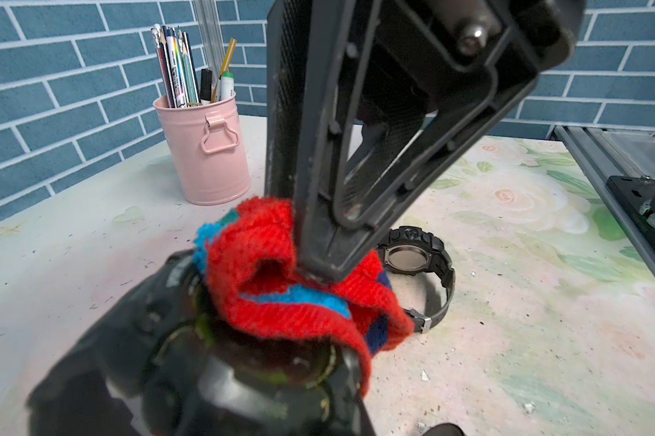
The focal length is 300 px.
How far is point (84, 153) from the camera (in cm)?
47.8
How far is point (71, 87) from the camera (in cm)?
45.2
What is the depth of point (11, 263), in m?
0.305
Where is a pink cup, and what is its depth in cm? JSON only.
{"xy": [201, 129], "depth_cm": 33.1}
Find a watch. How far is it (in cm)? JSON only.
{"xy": [411, 251], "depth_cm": 24.8}
